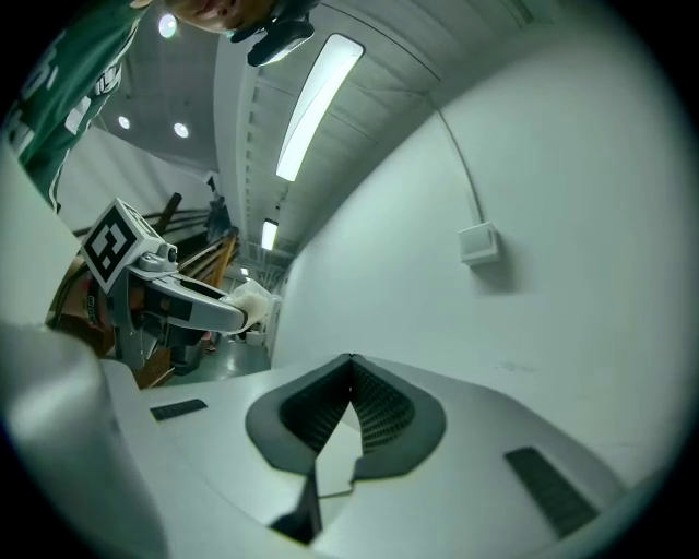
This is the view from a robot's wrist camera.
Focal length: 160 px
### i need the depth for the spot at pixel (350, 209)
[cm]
120.0 centimeters

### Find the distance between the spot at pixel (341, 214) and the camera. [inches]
53.1 inches

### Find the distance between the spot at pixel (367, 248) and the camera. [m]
0.816 meters

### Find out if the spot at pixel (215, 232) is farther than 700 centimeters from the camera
Nope

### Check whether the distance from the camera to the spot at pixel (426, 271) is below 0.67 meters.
Yep

